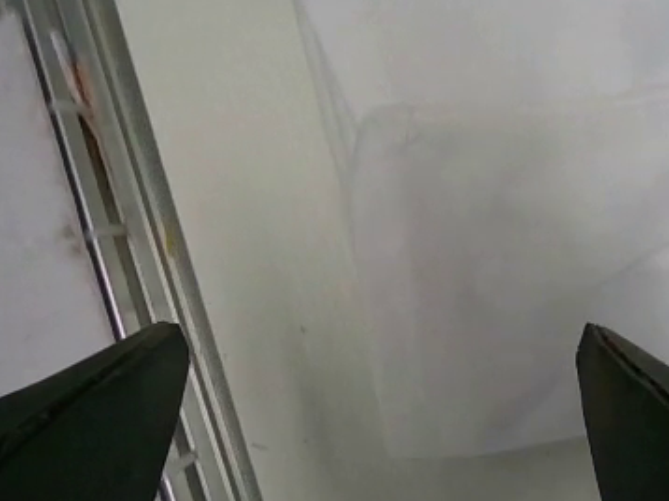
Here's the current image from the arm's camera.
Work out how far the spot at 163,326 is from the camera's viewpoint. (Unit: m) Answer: 0.144
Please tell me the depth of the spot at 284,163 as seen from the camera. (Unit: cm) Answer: 25.8
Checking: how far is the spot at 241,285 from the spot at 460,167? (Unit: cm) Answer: 9.0
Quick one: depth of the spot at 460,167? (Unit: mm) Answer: 231
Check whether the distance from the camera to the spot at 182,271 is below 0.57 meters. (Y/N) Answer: Y.
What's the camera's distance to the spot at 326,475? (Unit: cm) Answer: 25.4
